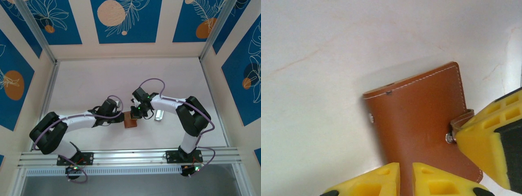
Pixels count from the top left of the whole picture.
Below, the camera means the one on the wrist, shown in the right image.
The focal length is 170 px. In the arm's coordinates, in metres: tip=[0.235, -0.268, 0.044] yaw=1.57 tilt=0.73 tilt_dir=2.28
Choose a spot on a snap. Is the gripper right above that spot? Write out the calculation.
Snap: at (449, 138)
Where the gripper would land: (387, 161)
Gap right in the picture ≈ 0.048 m
Gap up in the picture ≈ 0.011 m
Picture right, in the arm's axes = (cos(yaw), sin(yaw)) = (cos(1.57), sin(1.57)) = (0.001, 1.000)
Picture up, in the arm's axes = (-sin(yaw), cos(yaw)) = (-1.000, 0.001)
Move = gap right × picture right + gap up × picture up = 0.048 × (0.001, 1.000) + 0.011 × (-1.000, 0.001) = (-0.011, 0.048) m
New position = tip + move = (0.235, -0.268) + (-0.011, 0.048) = (0.224, -0.220) m
Length of the move = √((-0.011)² + 0.048²) = 0.049 m
Lined up (within 0.02 m)? 0.049 ≥ 0.02, so no
